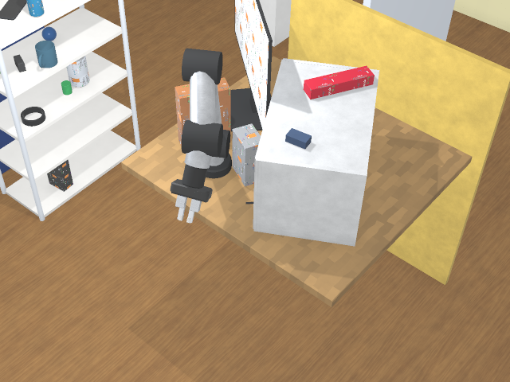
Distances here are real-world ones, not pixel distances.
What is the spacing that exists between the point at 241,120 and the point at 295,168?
1.916 ft

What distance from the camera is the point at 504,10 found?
14.054ft

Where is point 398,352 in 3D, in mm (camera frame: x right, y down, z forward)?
(528, 598, 2842)

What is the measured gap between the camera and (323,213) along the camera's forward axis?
2126mm

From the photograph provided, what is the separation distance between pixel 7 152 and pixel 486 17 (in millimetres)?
2748

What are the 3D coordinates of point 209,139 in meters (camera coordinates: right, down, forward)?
(-0.112, -0.128, 1.917)

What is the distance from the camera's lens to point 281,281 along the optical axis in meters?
3.066

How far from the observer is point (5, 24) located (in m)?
2.753

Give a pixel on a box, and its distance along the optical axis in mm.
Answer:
[245, 152], 2258 mm

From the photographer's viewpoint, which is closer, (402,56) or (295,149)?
(295,149)

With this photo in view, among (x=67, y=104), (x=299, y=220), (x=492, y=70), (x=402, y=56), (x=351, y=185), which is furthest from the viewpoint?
(x=67, y=104)

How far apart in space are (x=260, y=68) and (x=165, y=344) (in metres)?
1.149

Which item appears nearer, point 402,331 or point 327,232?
point 327,232

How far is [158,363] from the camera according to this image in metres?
2.793

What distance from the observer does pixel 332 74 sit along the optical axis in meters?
2.241

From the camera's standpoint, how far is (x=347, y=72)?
7.375ft

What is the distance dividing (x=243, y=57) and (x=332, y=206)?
0.739 meters

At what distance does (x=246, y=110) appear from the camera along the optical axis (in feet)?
8.530
